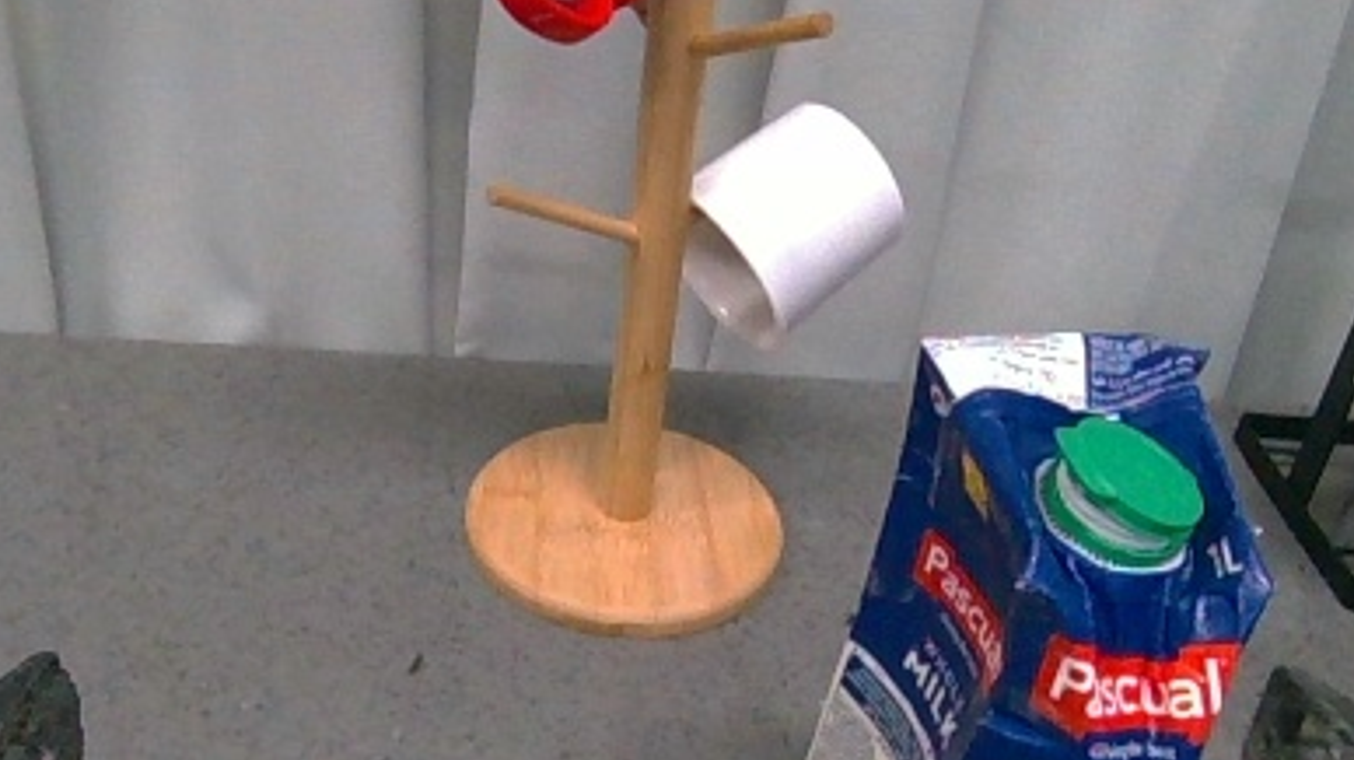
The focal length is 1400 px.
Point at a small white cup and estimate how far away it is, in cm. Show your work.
Location: (799, 204)
Endpoints: (695, 293), (870, 142)
Apparent size = √((870 − 695)² + (293 − 142)²) = 231 px
Real size ≈ 8.5 cm
Depth = focal length × real size / apparent size = 1400 × 8.5 / 231 = 51.5 cm
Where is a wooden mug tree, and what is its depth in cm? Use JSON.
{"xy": [621, 527], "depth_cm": 57.1}
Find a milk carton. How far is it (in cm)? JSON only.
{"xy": [1065, 597], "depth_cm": 27.4}
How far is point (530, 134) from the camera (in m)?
0.618
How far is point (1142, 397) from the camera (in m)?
0.306
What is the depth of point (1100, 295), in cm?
68.1
